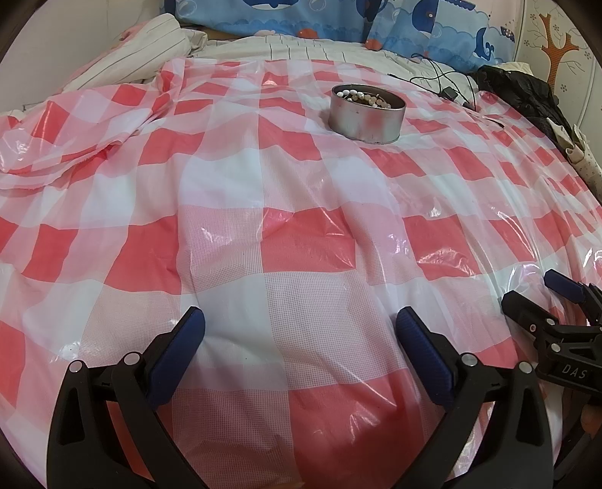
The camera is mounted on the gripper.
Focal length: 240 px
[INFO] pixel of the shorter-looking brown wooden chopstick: No shorter-looking brown wooden chopstick in view.
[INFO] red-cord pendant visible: No.
[INFO] camera proximity pixel (180, 206) vs pixel (376, 63): Pixel (180, 206).
[INFO] direct distance the red-and-white checked plastic sheet at (301, 239)–pixel (303, 299): 3.7 cm.
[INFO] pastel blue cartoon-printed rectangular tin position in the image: No pastel blue cartoon-printed rectangular tin in this image.
